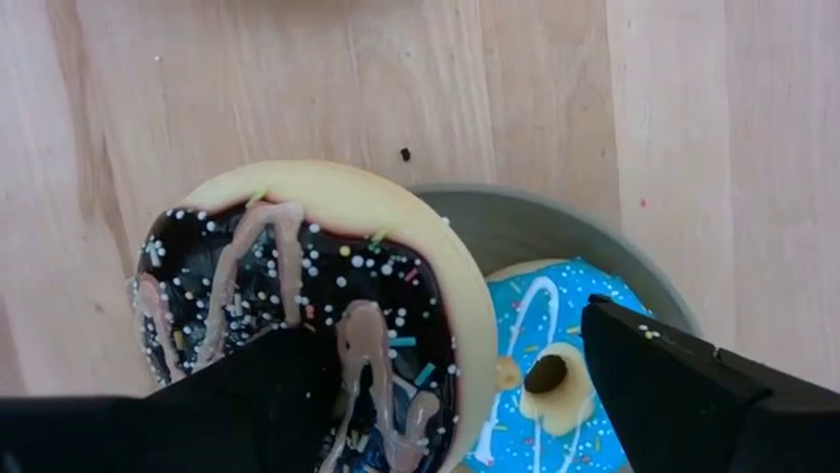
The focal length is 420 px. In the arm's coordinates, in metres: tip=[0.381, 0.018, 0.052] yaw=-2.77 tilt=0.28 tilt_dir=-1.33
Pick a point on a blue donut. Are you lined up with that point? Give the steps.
Blue donut: pixel (541, 291)
Going straight down, the gripper lands at: (463, 310)
Error right in the picture ≈ 0.026 m
Error up in the picture ≈ 0.002 m
Picture right, in the arm's axes = (cos(yaw), sin(yaw)) = (cos(-2.77), sin(-2.77)) = (-0.932, -0.363)
Picture up, in the arm's axes = (-sin(yaw), cos(yaw)) = (0.363, -0.932)
Move = error right × picture right + error up × picture up = 0.026 × (-0.932, -0.363) + 0.002 × (0.363, -0.932) = (-0.024, -0.011) m
Goal = tip + move = (0.381, 0.018) + (-0.024, -0.011) = (0.357, 0.007) m
Distance to move = √((-0.024)² + (-0.011)²) = 0.026 m
Lined up (within 0.02 m)? 0.026 ≥ 0.02, so no
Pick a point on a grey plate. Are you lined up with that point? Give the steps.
Grey plate: pixel (515, 227)
Going straight down, the gripper lands at: (463, 310)
Error right in the picture ≈ 0.024 m
Error up in the picture ≈ 0.020 m
Picture right, in the arm's axes = (cos(yaw), sin(yaw)) = (cos(-2.77), sin(-2.77)) = (-0.932, -0.363)
Picture up, in the arm's axes = (-sin(yaw), cos(yaw)) = (0.363, -0.932)
Move = error right × picture right + error up × picture up = 0.024 × (-0.932, -0.363) + 0.020 × (0.363, -0.932) = (-0.015, -0.027) m
Goal = tip + move = (0.381, 0.018) + (-0.015, -0.027) = (0.366, -0.009) m
Distance to move = √((-0.015)² + (-0.027)²) = 0.031 m
Lined up (within 0.02 m)? 0.031 ≥ 0.02, so no
